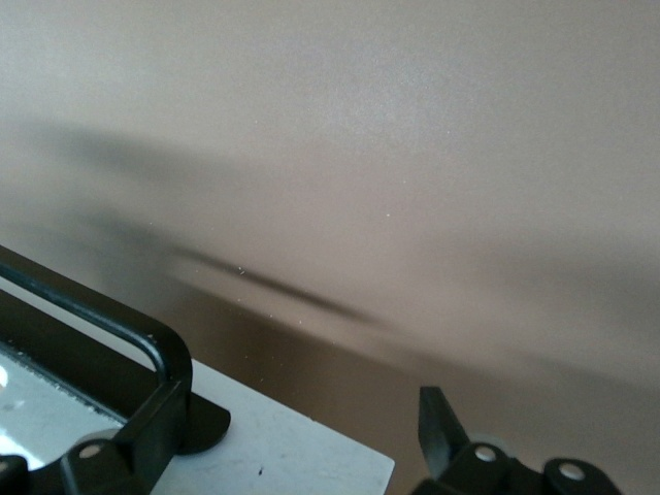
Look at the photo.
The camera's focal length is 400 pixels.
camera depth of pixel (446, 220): 24 centimetres.
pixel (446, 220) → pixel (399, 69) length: 9 centimetres.
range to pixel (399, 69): 24 centimetres.
